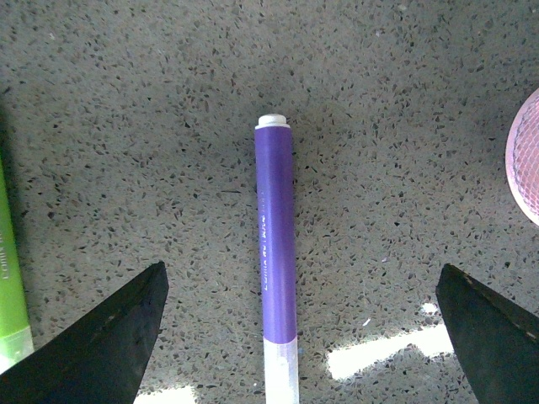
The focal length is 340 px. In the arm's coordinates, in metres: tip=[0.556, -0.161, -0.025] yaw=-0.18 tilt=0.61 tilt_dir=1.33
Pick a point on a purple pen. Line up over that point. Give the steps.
Purple pen: pixel (277, 244)
Where the gripper would land: (283, 263)
Offset right in the image ≈ -0.002 m
Offset up in the image ≈ 0.008 m
Image right, in the arm's axes = (cos(yaw), sin(yaw)) = (cos(-0.18), sin(-0.18)) = (0.984, -0.179)
Image up, in the arm's axes = (-sin(yaw), cos(yaw)) = (0.179, 0.984)
Move = offset right · image right + offset up · image up = -0.002 · (0.984, -0.179) + 0.008 · (0.179, 0.984) = (-0.001, 0.008) m
Target = tip + move = (0.556, -0.161) + (-0.001, 0.008) = (0.555, -0.153) m
Distance to move = √((-0.001)² + 0.008²) = 0.008 m
Lined up already (within 0.02 m)? 0.008 < 0.02, so yes
